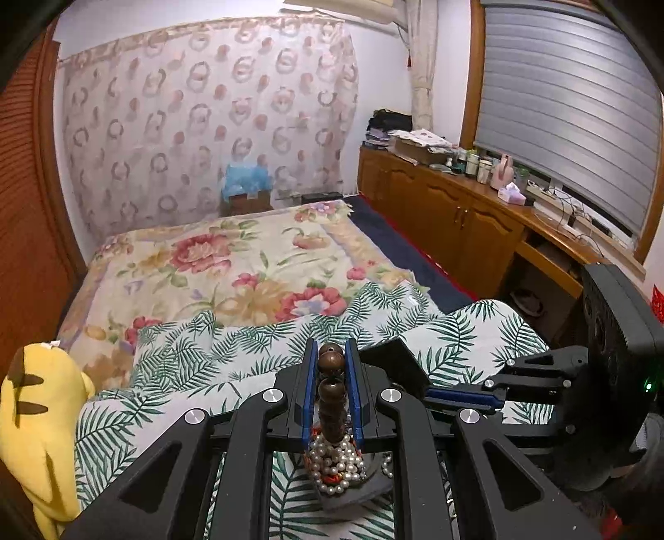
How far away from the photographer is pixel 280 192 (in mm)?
1918

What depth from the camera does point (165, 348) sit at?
0.523m

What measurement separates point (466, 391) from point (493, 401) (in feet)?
0.071

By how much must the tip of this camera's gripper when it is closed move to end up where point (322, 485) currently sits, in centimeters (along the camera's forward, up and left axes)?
(3.3, -13.4, 0.8)

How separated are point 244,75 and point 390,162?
1.267m

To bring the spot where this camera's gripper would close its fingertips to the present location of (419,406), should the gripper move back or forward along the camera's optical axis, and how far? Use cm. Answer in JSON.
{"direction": "back", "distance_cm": 5.9}

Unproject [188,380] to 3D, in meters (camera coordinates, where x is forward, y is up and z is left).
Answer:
(0.457, -0.210, 0.307)

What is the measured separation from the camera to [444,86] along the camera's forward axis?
1409mm

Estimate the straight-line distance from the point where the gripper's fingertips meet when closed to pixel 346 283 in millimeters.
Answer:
709

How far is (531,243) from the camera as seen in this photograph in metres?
0.971

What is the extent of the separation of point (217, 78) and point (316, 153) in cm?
99.3

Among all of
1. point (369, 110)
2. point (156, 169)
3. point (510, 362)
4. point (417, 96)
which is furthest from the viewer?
point (369, 110)

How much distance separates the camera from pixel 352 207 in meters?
1.345

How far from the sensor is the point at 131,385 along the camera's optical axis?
434mm

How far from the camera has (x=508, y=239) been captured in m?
1.051

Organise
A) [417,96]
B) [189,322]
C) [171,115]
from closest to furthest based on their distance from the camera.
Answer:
[189,322], [171,115], [417,96]

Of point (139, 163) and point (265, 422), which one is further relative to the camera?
point (139, 163)

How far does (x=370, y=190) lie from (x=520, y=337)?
191.9 centimetres

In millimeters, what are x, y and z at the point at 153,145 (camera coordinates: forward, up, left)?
(1250, 944, 1228)

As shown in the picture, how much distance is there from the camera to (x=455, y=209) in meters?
1.320

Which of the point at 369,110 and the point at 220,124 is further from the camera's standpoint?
the point at 369,110

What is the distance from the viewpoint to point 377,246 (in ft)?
3.479

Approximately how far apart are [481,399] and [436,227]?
153.0cm

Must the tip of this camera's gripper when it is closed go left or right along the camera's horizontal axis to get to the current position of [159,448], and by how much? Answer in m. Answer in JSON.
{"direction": "left", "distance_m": 0.049}

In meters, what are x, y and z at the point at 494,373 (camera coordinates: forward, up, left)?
(0.272, -0.120, -0.215)

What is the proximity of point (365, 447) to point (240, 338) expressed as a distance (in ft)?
2.000
